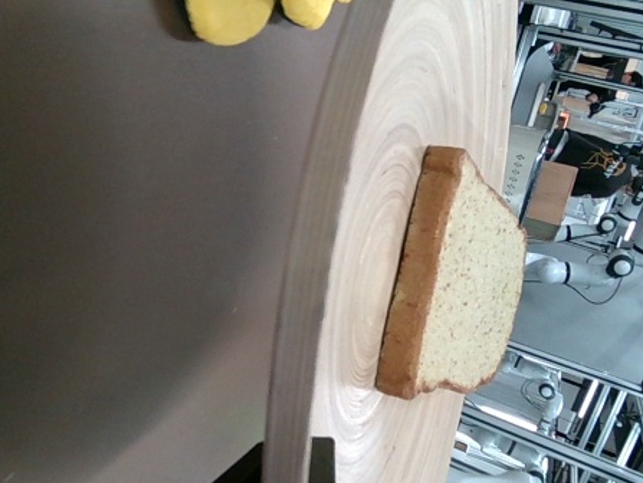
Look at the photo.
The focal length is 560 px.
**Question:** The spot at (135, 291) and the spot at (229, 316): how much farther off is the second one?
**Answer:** Around 125 mm

